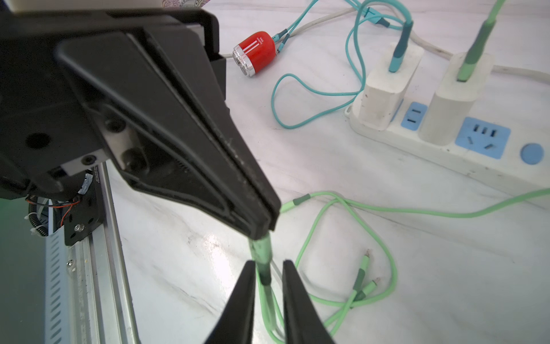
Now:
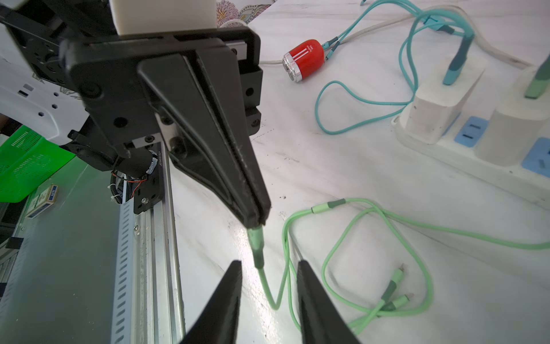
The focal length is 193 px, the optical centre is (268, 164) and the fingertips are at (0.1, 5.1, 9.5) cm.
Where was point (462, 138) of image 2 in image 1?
[407, 123]
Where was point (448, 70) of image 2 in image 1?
[392, 57]
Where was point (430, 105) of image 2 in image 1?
[379, 93]
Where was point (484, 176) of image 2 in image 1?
[427, 156]
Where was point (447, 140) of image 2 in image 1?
[395, 126]
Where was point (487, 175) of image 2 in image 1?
[429, 155]
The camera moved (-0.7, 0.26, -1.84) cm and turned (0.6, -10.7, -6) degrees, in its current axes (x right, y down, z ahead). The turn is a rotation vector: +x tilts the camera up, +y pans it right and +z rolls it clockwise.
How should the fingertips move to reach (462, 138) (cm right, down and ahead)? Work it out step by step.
Same point in image 1: (407, 123)
Lens distortion: small
Corrected for the turn = (407, 123) rotated by (-0.6, 10.7, 6) degrees = (475, 137)
Disparity in x = 475 − 462 = 13 px
Pixels from centre = 475 − 268 = 207 px
Depth = (focal length × move right − pixels from centre × move ahead) ÷ disparity = (193 × (-0.7) − 207 × (-1.84)) ÷ 13 = (-135.1 − (-380.88)) ÷ 13 = 245.78 ÷ 13 = 18.9 cm
Right of the camera ≈ 19.1 cm
Down from the camera ≈ -2.3 cm
Offset = (right, down, depth) − fingertips = (19.1, -2.3, 18.9) − (0.1, 5.1, 9.5) = (19.0, -7.4, 9.4) cm
Would the fingertips close on that exact spot? no
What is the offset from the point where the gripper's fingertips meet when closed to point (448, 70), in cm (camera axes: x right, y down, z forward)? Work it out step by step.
Same point in image 1: (392, 57)
Lens distortion: small
Corrected for the turn = (392, 57) rotated by (-0.6, 10.7, 6) degrees = (463, 60)
Disparity in x = 463 − 448 = 15 px
Pixels from centre = 463 − 268 = 195 px
Depth = (focal length × move right − pixels from centre × move ahead) ÷ disparity = (193 × (-0.7) − 195 × (-1.84)) ÷ 15 = (-135.1 − (-358.8)) ÷ 15 = 223.7 ÷ 15 = 14.9 cm
Right of the camera ≈ 14.0 cm
Down from the camera ≈ -6.8 cm
Offset = (right, down, depth) − fingertips = (14.0, -6.8, 14.9) − (0.1, 5.1, 9.5) = (13.9, -11.9, 5.4) cm
Would the fingertips close on that exact spot? no
